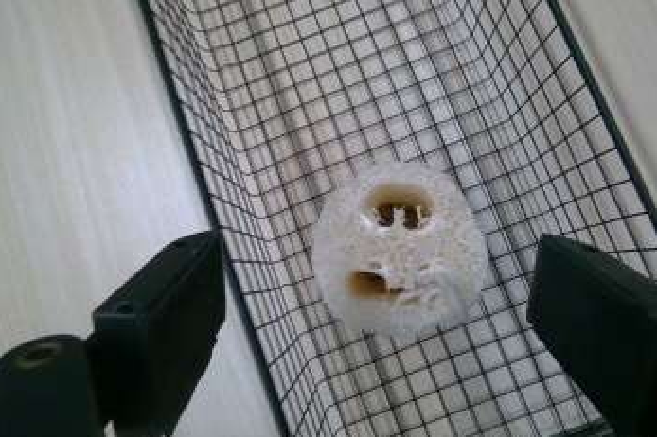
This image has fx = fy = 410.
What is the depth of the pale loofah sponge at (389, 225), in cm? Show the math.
True size ≈ 5.8 cm
Edge pixels: (371, 167), (421, 328)
Size in pixels = √((421 − 371)² + (328 − 167)²) = 169 px
Distance from the camera = focal length × true size / size in pixels = 410 × 5.8 / 169 = 14.1 cm
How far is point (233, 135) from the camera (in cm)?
23.5
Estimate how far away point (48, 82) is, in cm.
24.7
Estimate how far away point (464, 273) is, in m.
0.13
